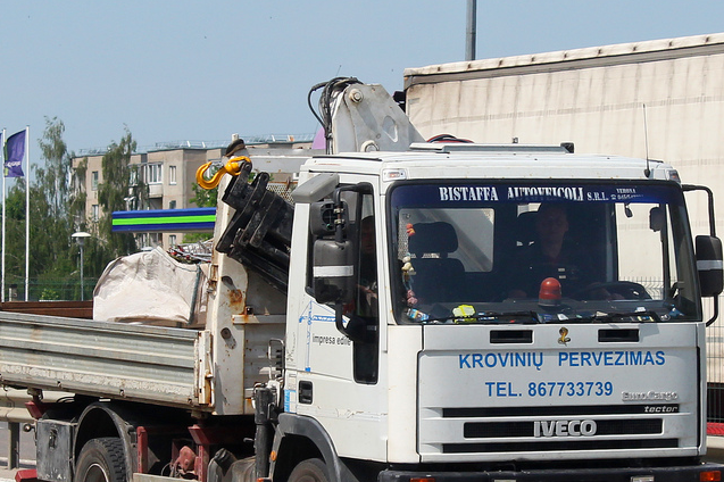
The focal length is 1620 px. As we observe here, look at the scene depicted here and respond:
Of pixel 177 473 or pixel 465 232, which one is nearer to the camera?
pixel 465 232

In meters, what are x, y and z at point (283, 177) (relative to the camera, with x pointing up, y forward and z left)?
(0.38, 9.80, 0.47)

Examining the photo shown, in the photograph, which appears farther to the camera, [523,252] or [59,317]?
[59,317]

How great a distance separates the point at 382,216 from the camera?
8.21m

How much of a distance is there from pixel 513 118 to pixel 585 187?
10.2 meters

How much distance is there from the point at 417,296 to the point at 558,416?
37.2 inches

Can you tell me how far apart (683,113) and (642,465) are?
925cm

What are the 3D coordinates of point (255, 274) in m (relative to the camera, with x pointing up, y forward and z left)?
(-0.20, 9.57, 0.63)

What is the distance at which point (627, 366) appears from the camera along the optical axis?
8.26m

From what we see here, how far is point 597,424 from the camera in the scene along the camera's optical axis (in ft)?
27.1

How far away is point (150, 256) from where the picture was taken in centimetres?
1056

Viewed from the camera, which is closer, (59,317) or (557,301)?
(557,301)

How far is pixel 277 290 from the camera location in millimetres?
9590

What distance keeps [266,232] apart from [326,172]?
0.78 metres

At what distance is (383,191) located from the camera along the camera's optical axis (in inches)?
324

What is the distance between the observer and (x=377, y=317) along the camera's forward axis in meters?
8.16

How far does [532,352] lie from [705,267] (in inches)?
45.9

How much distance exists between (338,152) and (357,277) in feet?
7.37

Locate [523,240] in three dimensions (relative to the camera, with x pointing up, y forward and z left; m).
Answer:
(0.00, 8.33, -0.83)

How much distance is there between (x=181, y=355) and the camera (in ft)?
32.0

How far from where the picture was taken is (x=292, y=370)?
9.02 metres
